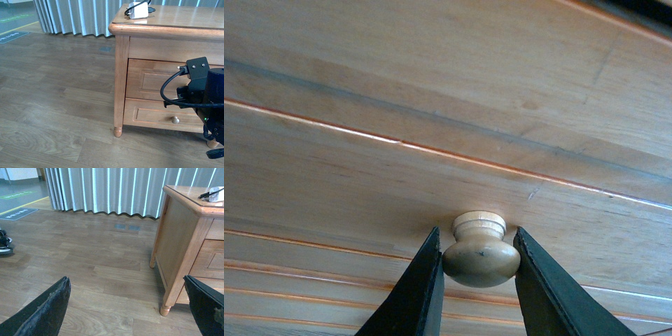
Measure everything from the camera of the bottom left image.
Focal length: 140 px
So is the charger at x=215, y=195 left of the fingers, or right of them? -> Looks like right.
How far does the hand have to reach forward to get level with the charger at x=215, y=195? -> Around 0.346 m forward.
